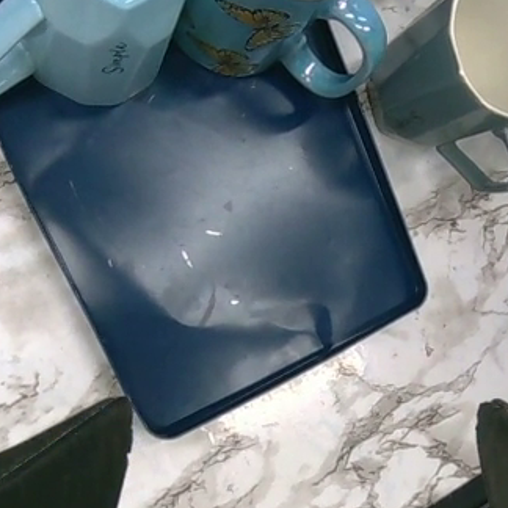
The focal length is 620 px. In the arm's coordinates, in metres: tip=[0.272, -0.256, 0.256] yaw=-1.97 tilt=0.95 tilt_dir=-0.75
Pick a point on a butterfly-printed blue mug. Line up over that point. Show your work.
Butterfly-printed blue mug: pixel (253, 2)
Spot straight below the gripper: (144, 366)
Gap right in the picture ~ 0.036 m
Gap up in the picture ~ 0.176 m
Picture right, in the arm's axes = (cos(yaw), sin(yaw)) = (cos(-1.97), sin(-1.97)) = (-0.389, -0.921)
Picture up, in the arm's axes = (-sin(yaw), cos(yaw)) = (0.921, -0.389)
Move = gap right * picture right + gap up * picture up = 0.036 * (-0.389, -0.921) + 0.176 * (0.921, -0.389) = (0.148, -0.102) m
Goal = tip + move = (0.272, -0.256) + (0.148, -0.102) = (0.420, -0.358) m
Distance to move = sqrt(0.148**2 + (-0.102)**2) = 0.180 m
Lined up before moving (within 0.02 m)? 0.180 >= 0.02, so no
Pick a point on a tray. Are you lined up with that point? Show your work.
Tray: pixel (218, 214)
Spot straight below the gripper: (144, 366)
Gap right in the picture ~ 0.045 m
Gap up in the picture ~ 0.093 m
Picture right, in the arm's axes = (cos(yaw), sin(yaw)) = (cos(-1.97), sin(-1.97)) = (-0.389, -0.921)
Picture up, in the arm's axes = (-sin(yaw), cos(yaw)) = (0.921, -0.389)
Move = gap right * picture right + gap up * picture up = 0.045 * (-0.389, -0.921) + 0.093 * (0.921, -0.389) = (0.068, -0.078) m
Goal = tip + move = (0.272, -0.256) + (0.068, -0.078) = (0.340, -0.334) m
Distance to move = sqrt(0.068**2 + (-0.078)**2) = 0.103 m
Lined up (within 0.02 m)? 0.103 >= 0.02, so no
